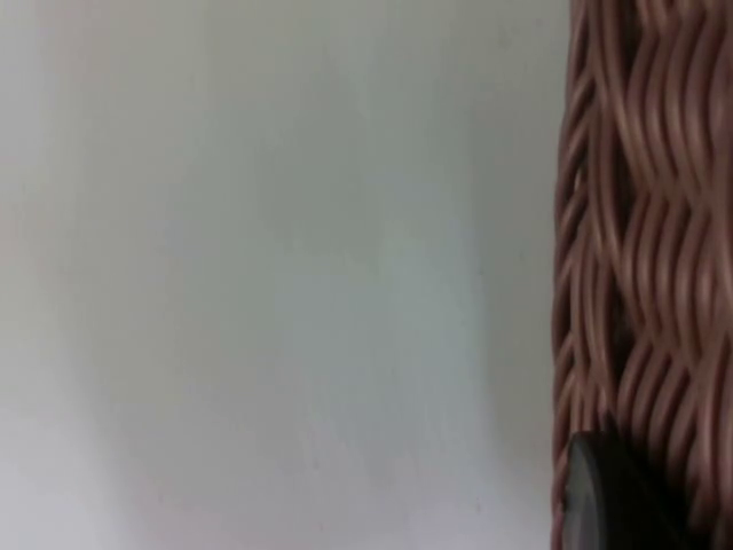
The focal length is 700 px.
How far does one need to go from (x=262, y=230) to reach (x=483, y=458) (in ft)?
0.392

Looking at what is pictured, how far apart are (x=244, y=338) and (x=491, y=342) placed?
9.3 cm

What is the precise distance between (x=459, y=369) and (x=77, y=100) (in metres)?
0.156

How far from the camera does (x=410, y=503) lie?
25.7 centimetres

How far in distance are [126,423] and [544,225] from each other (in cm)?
16.5

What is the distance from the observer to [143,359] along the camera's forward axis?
0.728ft

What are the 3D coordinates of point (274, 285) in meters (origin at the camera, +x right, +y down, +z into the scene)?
(-0.032, -0.001, 0.234)

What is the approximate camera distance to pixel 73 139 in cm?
21.1

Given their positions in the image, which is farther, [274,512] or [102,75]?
[274,512]

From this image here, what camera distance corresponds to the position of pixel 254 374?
235mm

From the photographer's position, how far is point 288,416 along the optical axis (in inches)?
9.43

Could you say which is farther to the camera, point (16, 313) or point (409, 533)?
point (409, 533)

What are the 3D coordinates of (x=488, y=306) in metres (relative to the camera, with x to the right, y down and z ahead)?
(0.044, 0.007, 0.262)

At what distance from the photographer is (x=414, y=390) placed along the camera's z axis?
0.254 meters

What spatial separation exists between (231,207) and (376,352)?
7.0 cm

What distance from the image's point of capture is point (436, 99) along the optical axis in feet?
0.819

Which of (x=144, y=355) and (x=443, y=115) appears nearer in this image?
(x=144, y=355)

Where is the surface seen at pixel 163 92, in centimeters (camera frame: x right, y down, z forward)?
(-6.4, -6.0, 21.8)

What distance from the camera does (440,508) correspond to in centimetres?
26.1

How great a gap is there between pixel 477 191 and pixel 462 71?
0.043 metres

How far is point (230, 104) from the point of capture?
0.225 m
